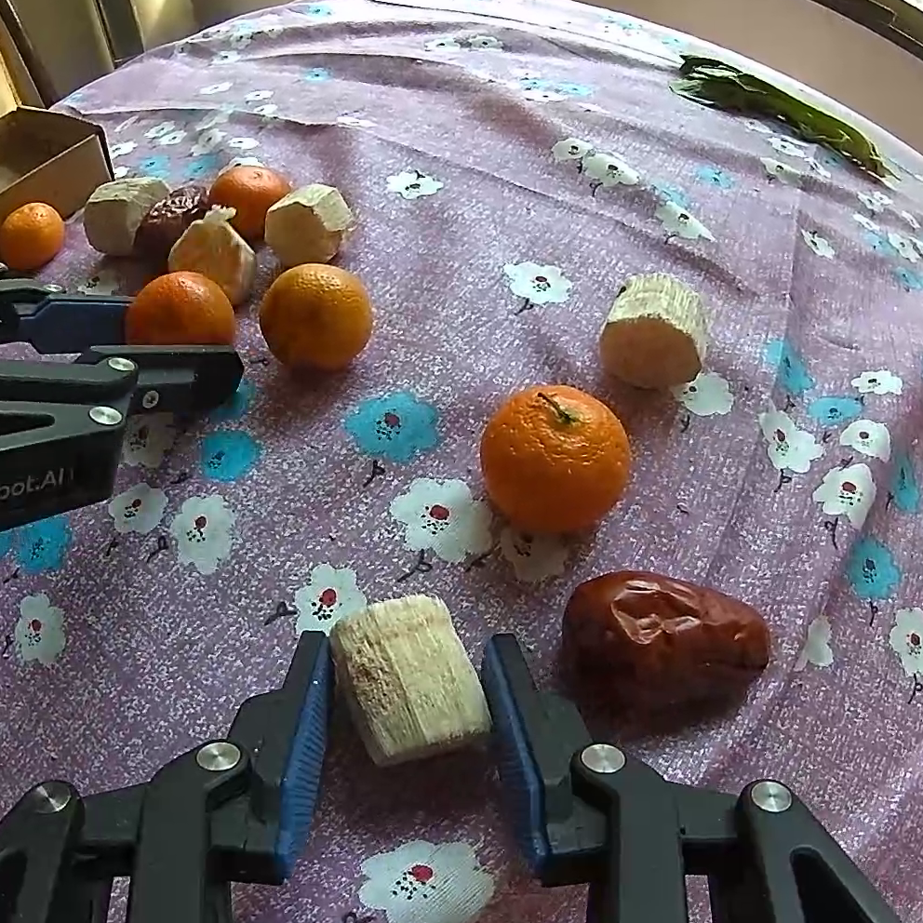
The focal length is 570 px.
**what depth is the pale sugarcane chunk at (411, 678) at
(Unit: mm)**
Looks like 102 mm.

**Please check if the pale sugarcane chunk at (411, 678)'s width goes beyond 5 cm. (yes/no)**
no

